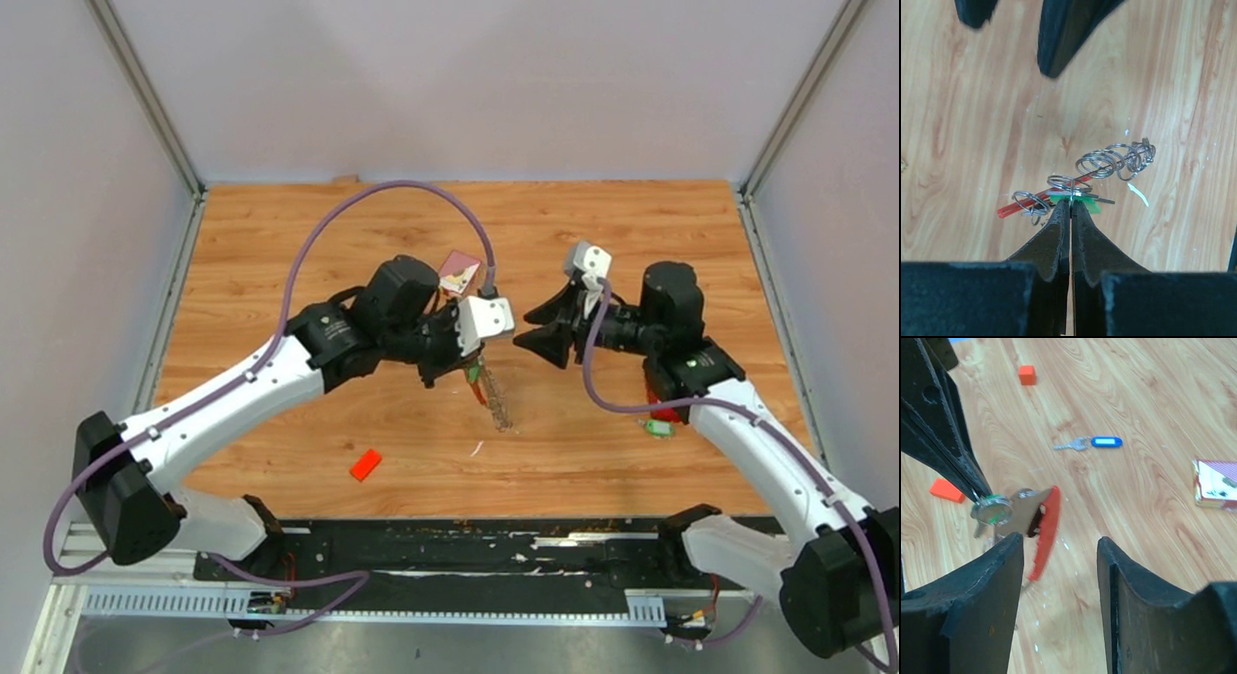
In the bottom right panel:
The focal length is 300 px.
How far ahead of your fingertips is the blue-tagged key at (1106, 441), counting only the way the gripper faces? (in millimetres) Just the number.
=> 290
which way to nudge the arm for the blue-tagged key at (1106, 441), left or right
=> right
